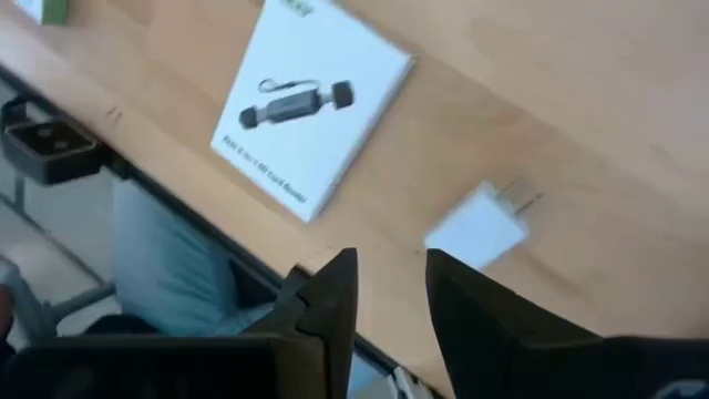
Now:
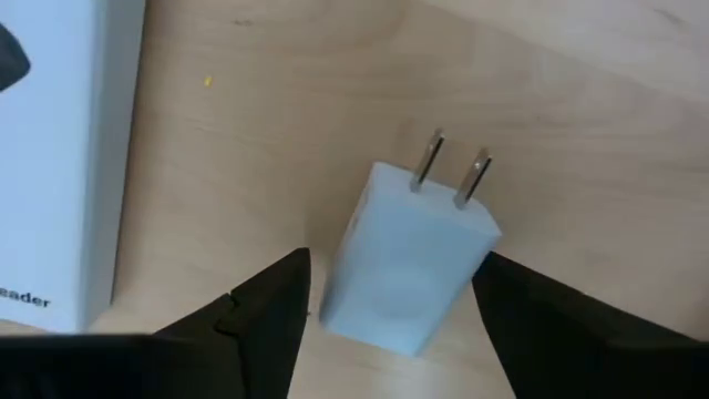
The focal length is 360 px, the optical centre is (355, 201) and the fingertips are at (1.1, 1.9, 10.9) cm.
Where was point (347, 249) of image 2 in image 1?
[448, 217]
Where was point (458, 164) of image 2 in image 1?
[524, 194]
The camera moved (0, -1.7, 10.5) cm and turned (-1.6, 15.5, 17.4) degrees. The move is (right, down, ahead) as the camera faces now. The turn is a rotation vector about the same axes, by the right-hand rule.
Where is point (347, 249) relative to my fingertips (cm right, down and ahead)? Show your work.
In image 1: (448, 217)
Lens distortion: small
Corrected for the turn = (448, 217) rotated by (1.6, -15.5, -17.4) degrees = (349, 194)
Parallax in y = 194 - 249 = -55 px
Pixels from centre = 194 - 201 = -7 px
Depth = (focal length * move down - pixels from centre * move ahead) / parallax = (360 * (-1.7) - (-7) * 10.5) / (-55) = (-612 - (-73.5)) / (-55) = -538.5 / (-55) = 9.8 cm
Right of the camera = (x - centre x) * depth / focal length = (347 - 355) * 9.8 / 360 = -0.2 cm
Down from the camera = (y - centre y) * depth / focal length = (249 - 201) * 9.8 / 360 = 1.3 cm
Offset = (right, down, depth) - fingertips = (-0.2, 1.3, 9.8) - (1.1, 1.9, 10.9) = (-1.3, -0.6, -1.1) cm
Would the fingertips close on that exact spot? yes
